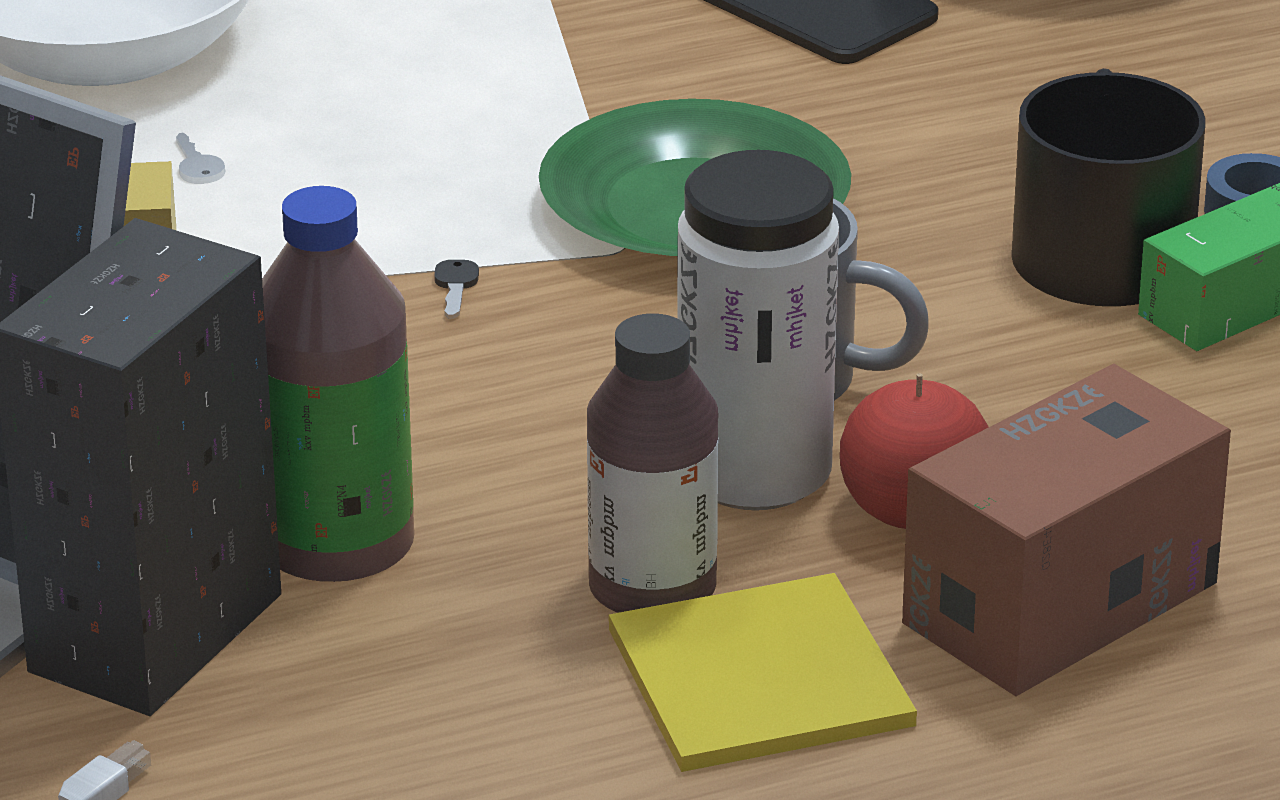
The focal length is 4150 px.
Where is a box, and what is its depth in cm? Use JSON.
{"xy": [1064, 527], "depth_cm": 163.3}
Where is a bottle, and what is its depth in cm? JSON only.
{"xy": [336, 396], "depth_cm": 167.8}
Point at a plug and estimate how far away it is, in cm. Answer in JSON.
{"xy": [107, 774], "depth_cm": 160.2}
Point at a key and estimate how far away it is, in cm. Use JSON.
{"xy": [198, 163], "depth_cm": 200.9}
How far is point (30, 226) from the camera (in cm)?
166.4
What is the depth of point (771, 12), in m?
2.129
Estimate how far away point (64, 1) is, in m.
2.145
